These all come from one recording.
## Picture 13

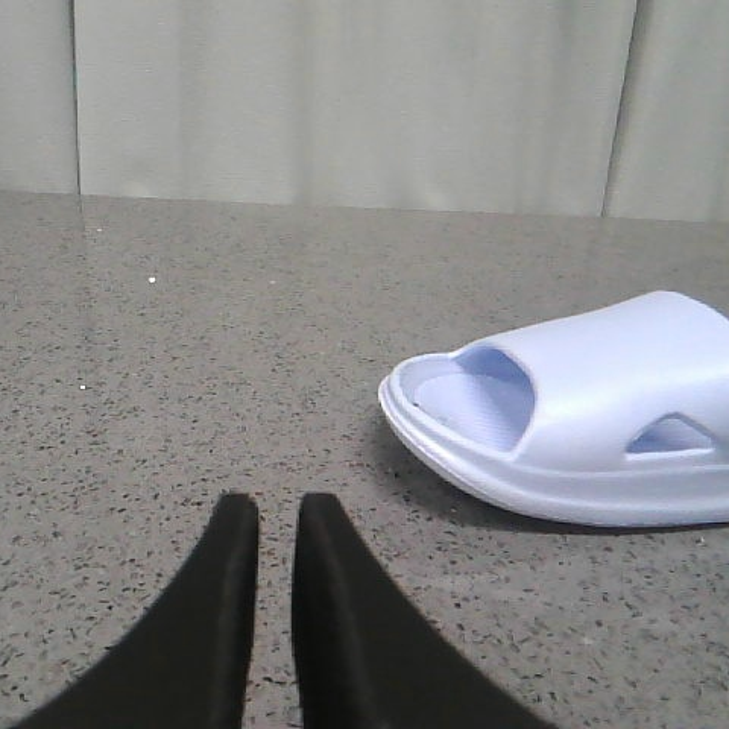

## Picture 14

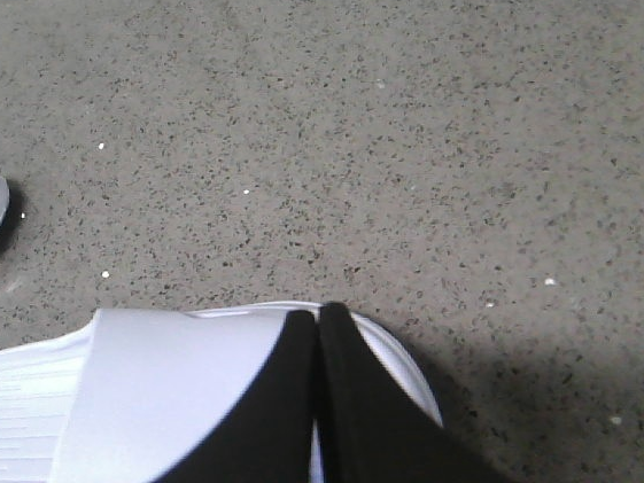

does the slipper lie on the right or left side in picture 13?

right

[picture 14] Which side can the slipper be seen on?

left

